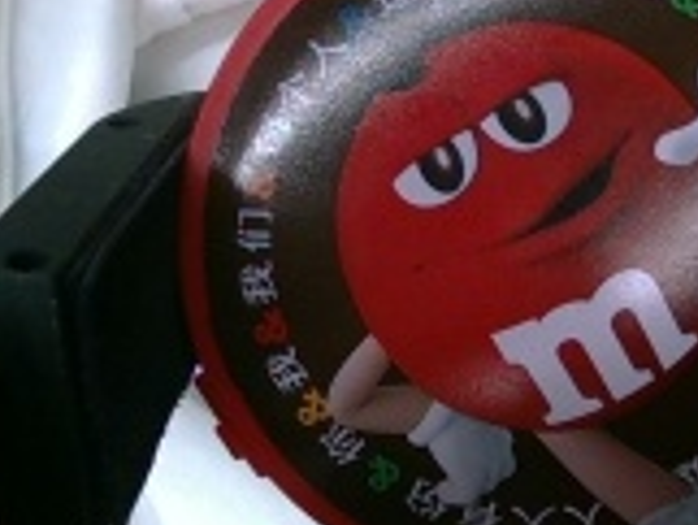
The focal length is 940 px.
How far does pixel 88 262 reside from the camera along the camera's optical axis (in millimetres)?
71

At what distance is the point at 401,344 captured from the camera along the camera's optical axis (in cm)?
7.4

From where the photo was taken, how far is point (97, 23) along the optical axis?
251mm

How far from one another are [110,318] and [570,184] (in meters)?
0.036

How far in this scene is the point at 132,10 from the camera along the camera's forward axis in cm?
25.8

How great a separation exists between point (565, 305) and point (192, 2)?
0.721 feet

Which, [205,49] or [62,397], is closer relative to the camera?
[62,397]

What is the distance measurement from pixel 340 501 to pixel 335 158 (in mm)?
27

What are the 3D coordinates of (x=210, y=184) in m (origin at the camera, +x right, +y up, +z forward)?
(-0.011, 0.006, 0.078)

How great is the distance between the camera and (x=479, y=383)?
74 mm

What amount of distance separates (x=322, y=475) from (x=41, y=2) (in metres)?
0.203

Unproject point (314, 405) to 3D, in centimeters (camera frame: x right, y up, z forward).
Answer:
(-0.2, -1.1, 7.7)

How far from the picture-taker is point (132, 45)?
0.258m

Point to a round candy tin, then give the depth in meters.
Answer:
(544, 232), 0.071 meters

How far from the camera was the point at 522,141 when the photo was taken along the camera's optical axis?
0.231ft

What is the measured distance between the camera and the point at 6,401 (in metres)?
0.072
